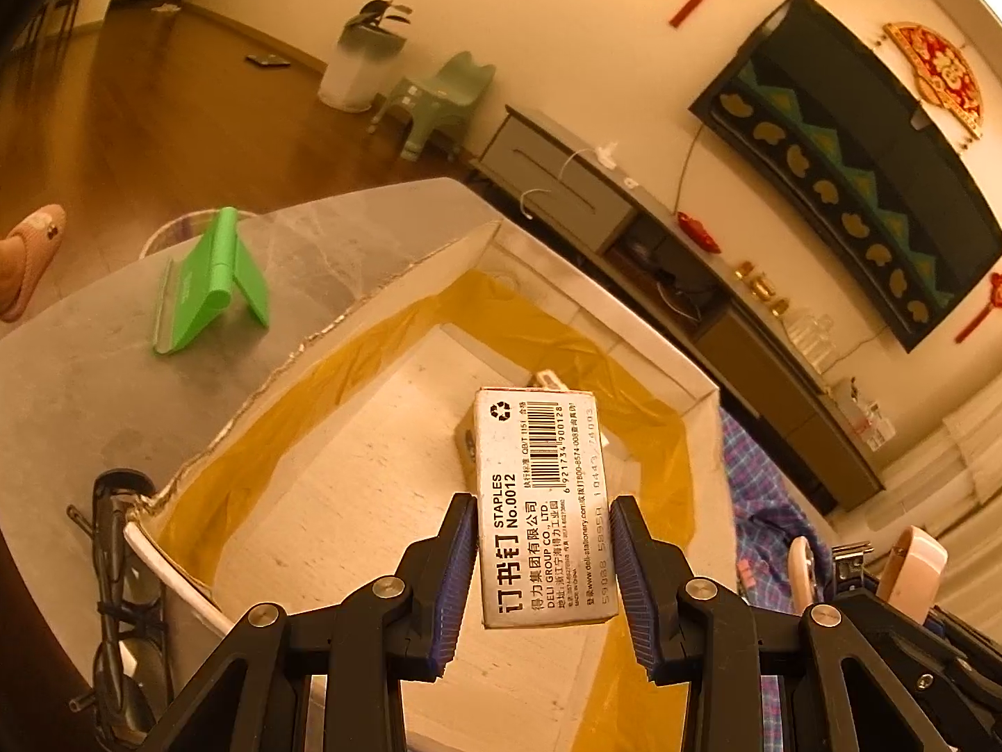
Can the camera see the staple box right now? Format: JSON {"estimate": true}
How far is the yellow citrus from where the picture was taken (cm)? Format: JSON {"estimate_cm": null}
Give a pixel on the green stand, and its distance along the optical axis in cm. Format: JSON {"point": [214, 283], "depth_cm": 19.3}
